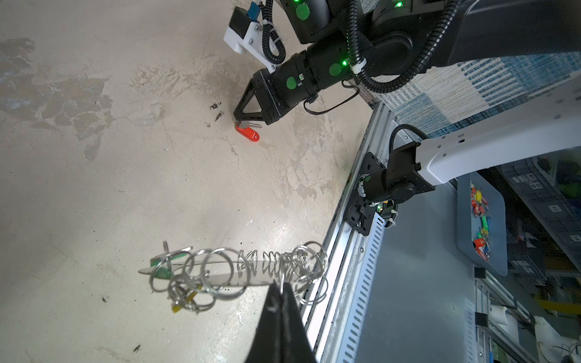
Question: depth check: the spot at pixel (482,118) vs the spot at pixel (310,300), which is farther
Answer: The spot at pixel (482,118)

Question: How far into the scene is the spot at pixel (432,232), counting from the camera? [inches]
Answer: 22.7 in

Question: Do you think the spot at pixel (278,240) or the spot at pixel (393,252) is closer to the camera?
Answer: The spot at pixel (278,240)

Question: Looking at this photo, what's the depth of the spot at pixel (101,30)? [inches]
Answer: 12.3 in

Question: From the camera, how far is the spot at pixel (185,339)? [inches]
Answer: 10.2 in

